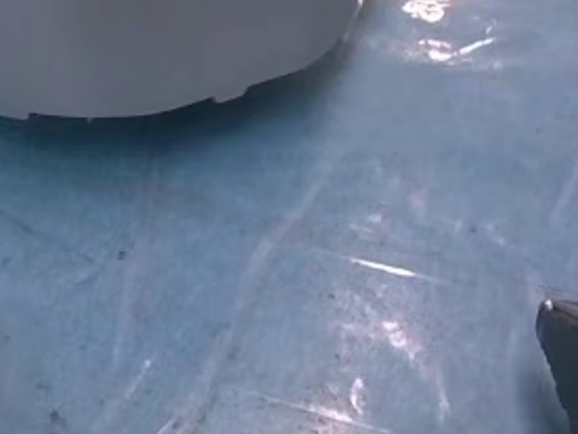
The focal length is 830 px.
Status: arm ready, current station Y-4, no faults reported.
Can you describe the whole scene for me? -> A blue surface that looks covered in clear, wrinkled plastic fills most of the view, with bright glints of reflected light. A smooth grey object with a curved, notched edge comes in at the top left and casts a shadow. A dark, rounded tip pokes in at the lower right edge.
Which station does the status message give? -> The status message gives station Y-4.
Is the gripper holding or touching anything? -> No object can be seen held in the gripper.
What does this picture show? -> It shows a shiny blue surface with creases and glare, with a curved grey object at the top left and a dark tip at the right edge.
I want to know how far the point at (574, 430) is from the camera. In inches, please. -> approx. 3.9 inches
